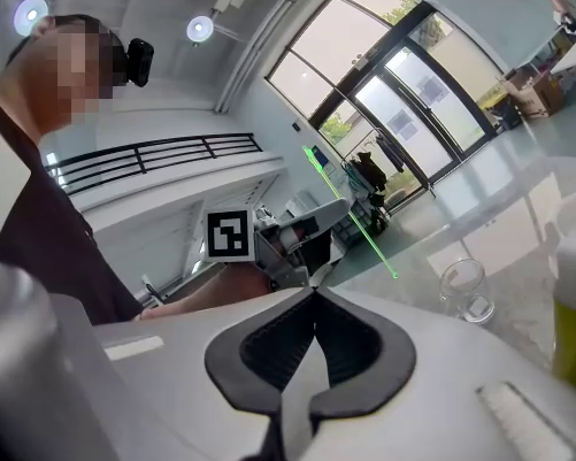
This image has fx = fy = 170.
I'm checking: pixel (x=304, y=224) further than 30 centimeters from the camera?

no

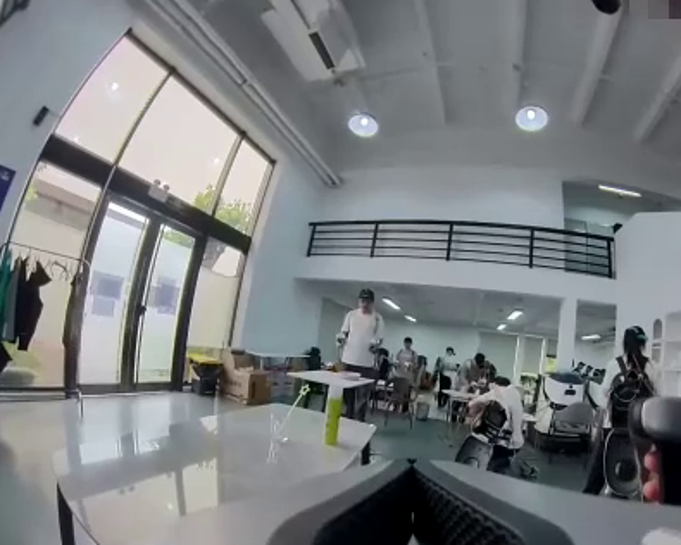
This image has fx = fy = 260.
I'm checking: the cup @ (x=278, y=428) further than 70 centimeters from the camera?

yes

